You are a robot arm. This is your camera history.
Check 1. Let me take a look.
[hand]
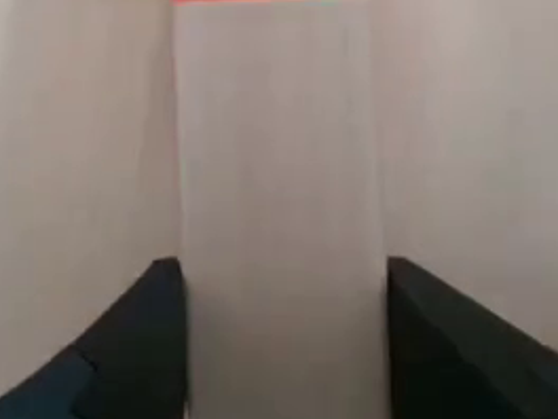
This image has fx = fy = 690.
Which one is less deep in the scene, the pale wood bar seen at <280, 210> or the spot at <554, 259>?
pale wood bar seen at <280, 210>

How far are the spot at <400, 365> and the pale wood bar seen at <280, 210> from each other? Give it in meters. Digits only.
0.027

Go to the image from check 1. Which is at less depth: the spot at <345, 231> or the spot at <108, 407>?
spot at <108, 407>

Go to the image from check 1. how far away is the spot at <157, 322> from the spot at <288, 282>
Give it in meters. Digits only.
0.025

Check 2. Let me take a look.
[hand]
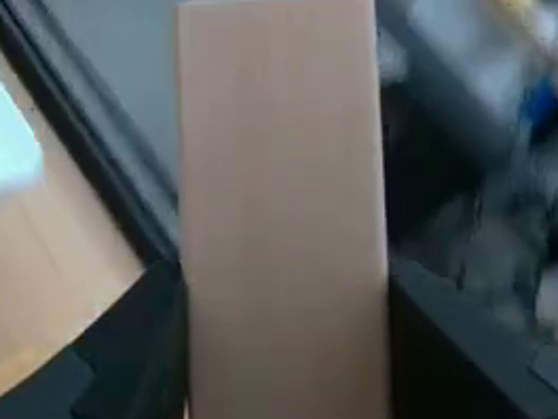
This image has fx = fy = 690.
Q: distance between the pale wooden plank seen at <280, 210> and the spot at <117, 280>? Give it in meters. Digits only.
0.340

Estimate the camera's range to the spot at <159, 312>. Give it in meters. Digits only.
0.083

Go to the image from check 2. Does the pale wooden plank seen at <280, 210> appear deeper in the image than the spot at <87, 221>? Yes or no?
no

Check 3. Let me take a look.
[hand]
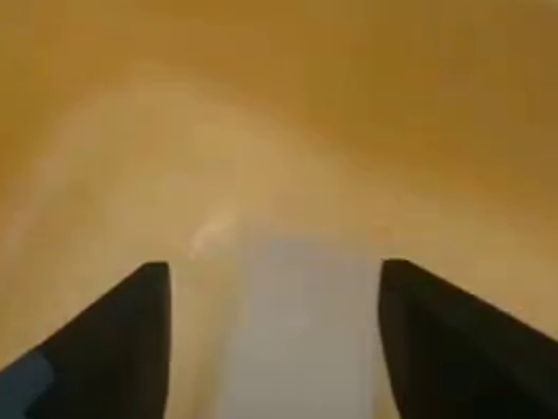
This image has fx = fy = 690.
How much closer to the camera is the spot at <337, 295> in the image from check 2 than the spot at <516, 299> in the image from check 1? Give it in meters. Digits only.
0.046

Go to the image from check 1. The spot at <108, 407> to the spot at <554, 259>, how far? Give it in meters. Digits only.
0.111

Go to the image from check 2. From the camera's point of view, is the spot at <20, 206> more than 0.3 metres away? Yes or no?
yes

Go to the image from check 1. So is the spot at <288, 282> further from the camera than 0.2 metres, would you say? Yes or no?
no

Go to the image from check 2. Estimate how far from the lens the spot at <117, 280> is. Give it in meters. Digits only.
0.422

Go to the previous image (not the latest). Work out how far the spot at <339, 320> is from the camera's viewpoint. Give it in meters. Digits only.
0.099

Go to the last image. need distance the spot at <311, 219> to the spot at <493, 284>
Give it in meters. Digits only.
0.044

